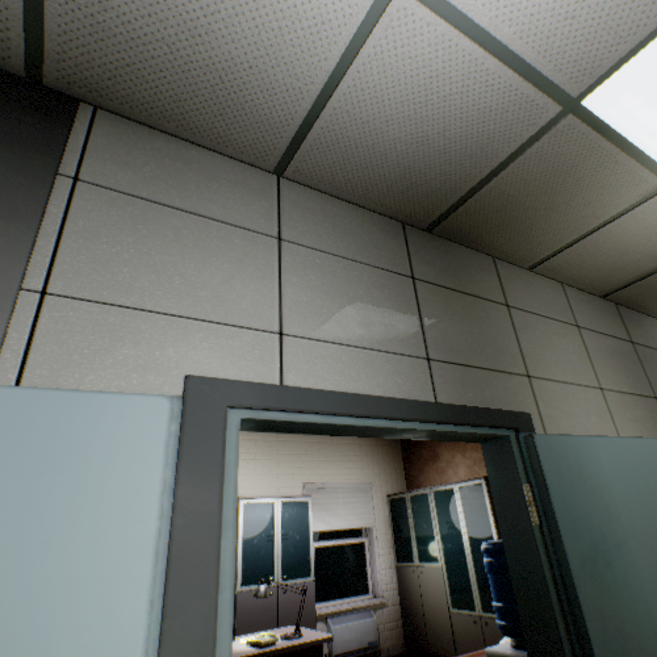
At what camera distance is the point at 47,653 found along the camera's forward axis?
897 millimetres

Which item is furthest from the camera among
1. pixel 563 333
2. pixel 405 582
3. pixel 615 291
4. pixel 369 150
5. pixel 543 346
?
pixel 405 582

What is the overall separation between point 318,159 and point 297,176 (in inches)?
6.0

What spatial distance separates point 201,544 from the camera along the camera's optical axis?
1.28 metres

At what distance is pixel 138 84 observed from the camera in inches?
64.8

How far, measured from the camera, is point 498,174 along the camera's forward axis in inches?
85.5

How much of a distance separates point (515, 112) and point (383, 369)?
1311 mm

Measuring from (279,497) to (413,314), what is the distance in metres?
4.64

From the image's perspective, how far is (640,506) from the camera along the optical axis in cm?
227

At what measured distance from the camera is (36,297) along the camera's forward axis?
4.40 ft

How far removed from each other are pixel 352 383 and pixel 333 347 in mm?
176

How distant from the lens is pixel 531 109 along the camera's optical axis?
1826 millimetres

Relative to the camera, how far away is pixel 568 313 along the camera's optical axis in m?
3.12

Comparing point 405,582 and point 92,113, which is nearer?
point 92,113

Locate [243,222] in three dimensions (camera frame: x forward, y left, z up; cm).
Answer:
(189, 38, 48)

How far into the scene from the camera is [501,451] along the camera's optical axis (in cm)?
223

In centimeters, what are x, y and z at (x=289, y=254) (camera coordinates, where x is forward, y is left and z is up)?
(195, 18, 35)

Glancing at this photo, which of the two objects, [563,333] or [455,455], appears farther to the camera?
[455,455]

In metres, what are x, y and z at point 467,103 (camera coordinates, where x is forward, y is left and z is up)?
(1.78, -0.61, 0.99)

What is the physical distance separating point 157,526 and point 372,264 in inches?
61.3

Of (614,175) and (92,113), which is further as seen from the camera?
(614,175)

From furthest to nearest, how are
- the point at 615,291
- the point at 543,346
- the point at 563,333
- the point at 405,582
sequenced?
the point at 405,582 → the point at 615,291 → the point at 563,333 → the point at 543,346

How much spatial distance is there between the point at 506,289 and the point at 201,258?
204 centimetres
